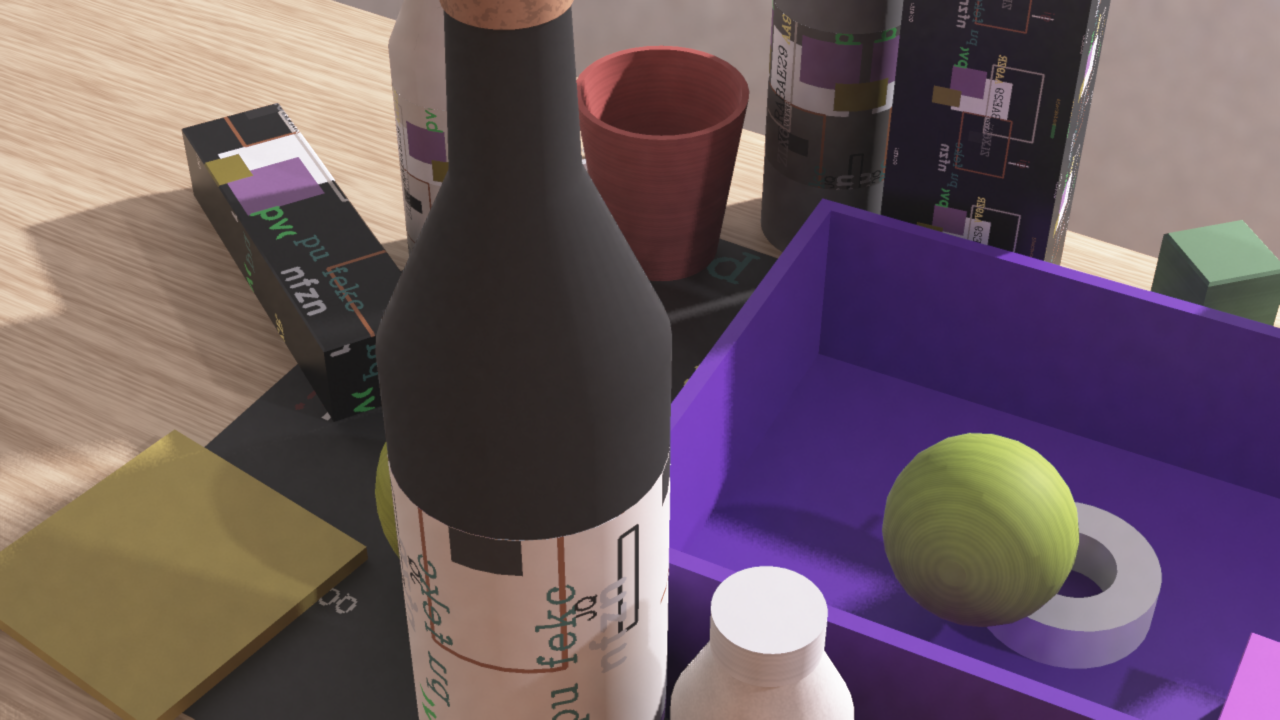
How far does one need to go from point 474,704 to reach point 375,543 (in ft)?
0.554

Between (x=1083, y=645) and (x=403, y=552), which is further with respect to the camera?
(x=1083, y=645)

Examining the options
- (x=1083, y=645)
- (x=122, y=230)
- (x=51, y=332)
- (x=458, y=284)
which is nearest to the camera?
(x=458, y=284)

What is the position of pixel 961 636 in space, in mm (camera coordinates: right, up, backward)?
(111, -96, -631)

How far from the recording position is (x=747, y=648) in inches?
18.10

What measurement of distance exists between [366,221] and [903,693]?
379 millimetres

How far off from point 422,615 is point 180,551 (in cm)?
18.7

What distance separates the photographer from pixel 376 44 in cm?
93.9

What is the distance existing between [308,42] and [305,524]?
1.172 feet

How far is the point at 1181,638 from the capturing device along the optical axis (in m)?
0.631

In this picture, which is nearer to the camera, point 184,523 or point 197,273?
point 184,523

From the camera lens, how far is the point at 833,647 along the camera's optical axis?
1.795 feet

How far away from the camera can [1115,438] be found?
0.702 meters

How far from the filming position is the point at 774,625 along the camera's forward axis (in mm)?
466

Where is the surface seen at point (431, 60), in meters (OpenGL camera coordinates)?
(-0.081, 0.116, -0.706)

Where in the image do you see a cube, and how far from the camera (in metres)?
(1220,271), 0.735 metres

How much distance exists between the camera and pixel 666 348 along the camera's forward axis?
461 mm

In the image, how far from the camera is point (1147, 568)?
0.630m

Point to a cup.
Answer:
[663, 172]
